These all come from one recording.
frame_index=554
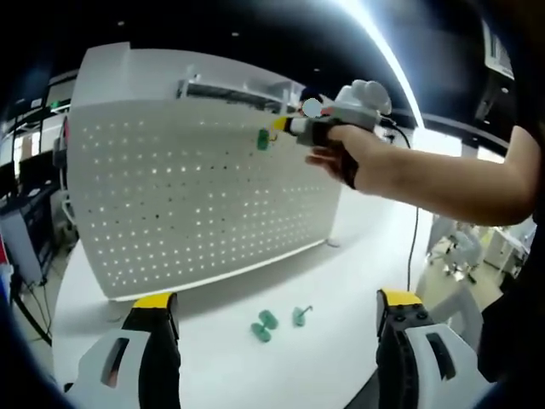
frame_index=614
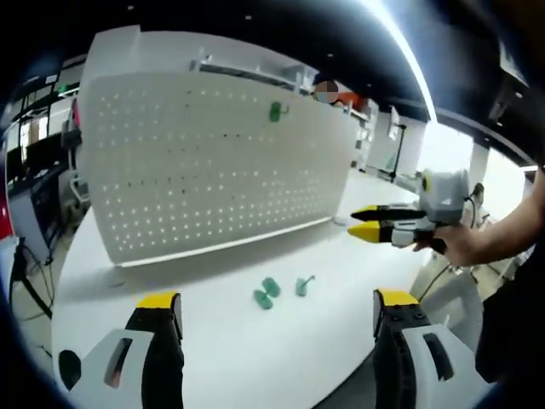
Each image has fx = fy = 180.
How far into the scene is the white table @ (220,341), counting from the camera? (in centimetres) roughly 21.2 centimeters
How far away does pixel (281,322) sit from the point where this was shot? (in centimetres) roughly 26.3 centimeters
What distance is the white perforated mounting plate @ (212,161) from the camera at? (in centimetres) roughly 31.4 centimeters
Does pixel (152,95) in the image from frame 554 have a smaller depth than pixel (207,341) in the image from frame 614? no
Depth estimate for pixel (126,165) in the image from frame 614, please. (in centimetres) roughly 21.9 centimeters
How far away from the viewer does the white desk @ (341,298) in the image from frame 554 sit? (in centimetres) roughly 37.2 centimeters
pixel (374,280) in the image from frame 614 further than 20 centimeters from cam yes
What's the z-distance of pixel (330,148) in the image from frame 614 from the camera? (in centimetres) roughly 48.7 centimeters
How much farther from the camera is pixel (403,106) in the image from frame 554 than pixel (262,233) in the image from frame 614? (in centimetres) 259.8 centimeters
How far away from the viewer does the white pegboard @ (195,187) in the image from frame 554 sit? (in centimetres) roughly 29.1 centimeters
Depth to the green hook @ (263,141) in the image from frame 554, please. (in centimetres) roughly 34.5 centimeters
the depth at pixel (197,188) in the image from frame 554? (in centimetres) roughly 29.4 centimeters
